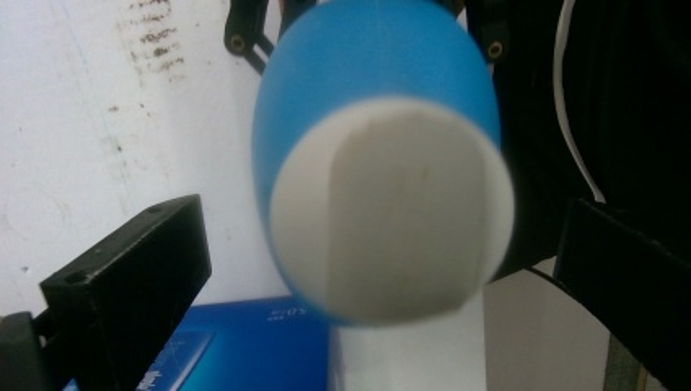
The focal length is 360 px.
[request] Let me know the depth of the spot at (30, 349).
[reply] 6.4 centimetres
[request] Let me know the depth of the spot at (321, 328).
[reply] 27.0 centimetres
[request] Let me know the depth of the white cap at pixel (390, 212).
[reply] 5.2 centimetres
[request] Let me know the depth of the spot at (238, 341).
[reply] 26.7 centimetres
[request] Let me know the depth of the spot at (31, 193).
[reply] 29.5 centimetres
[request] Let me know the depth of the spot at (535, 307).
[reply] 110.4 centimetres
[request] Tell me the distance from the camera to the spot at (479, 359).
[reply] 34.8 centimetres
